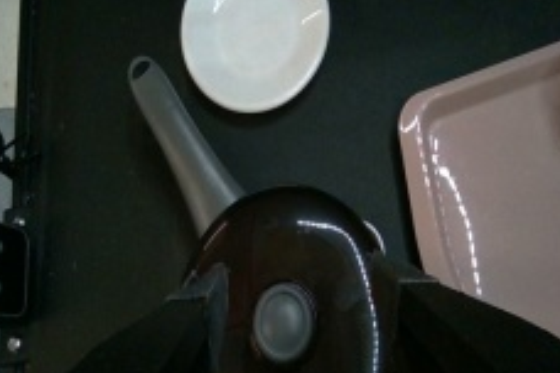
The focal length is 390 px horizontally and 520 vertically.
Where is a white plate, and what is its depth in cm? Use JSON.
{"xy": [256, 18], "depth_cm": 27.7}
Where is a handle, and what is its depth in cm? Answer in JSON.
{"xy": [210, 187], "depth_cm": 22.4}
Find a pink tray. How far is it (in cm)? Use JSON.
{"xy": [502, 202], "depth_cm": 23.8}
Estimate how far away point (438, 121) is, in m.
0.251
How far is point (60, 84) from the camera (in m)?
0.287
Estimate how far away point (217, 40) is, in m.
0.275
